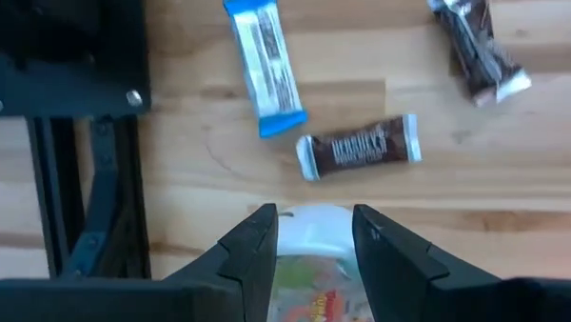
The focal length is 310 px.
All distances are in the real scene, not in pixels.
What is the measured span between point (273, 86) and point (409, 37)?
94mm

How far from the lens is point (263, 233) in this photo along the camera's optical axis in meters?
0.08

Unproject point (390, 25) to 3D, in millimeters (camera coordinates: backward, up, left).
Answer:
(-200, 88, -69)

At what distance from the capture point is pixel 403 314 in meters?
0.07

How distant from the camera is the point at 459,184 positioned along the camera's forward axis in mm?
209

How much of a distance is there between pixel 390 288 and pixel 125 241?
211 mm

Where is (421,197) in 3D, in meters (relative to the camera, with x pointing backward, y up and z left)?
(-0.215, -0.026, -0.096)

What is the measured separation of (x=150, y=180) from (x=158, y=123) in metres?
0.05

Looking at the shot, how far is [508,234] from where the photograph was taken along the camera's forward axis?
209 mm

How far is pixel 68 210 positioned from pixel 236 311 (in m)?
0.24

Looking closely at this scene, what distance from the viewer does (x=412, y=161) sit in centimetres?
21.1

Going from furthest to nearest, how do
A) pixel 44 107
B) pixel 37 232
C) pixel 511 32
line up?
pixel 37 232 → pixel 44 107 → pixel 511 32

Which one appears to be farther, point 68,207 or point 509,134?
point 68,207

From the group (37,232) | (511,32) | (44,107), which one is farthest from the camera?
(37,232)

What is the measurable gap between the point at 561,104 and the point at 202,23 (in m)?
0.24

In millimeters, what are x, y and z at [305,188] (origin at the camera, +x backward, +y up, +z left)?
(-228, -20, -14)

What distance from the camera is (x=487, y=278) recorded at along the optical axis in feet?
0.19

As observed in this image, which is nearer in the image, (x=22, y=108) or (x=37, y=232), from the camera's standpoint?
(x=22, y=108)

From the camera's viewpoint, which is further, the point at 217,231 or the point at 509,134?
the point at 217,231

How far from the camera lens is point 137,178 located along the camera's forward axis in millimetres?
242

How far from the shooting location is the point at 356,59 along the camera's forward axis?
207 millimetres

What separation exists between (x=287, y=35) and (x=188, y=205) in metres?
0.15

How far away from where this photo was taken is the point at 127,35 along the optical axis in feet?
0.67
